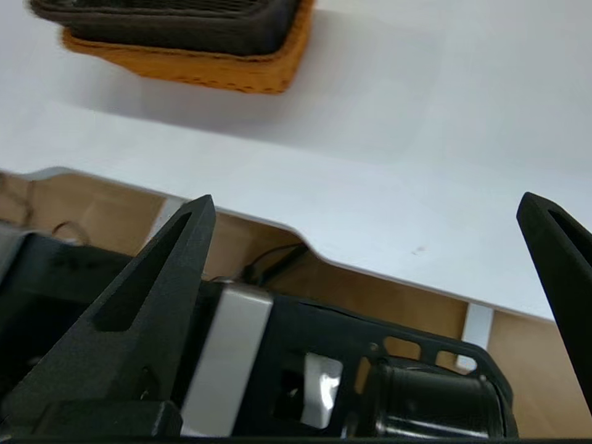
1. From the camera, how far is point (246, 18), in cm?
39.9 centimeters.
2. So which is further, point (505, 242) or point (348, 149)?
Point (348, 149).
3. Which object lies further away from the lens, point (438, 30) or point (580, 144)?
Point (438, 30).
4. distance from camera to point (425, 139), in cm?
44.9 centimeters.
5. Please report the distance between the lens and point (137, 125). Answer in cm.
54.7 centimeters.
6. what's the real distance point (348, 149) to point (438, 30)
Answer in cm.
21.3 centimeters.
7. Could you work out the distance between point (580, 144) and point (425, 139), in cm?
16.6 centimeters.
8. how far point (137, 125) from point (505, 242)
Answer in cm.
47.5 centimeters.
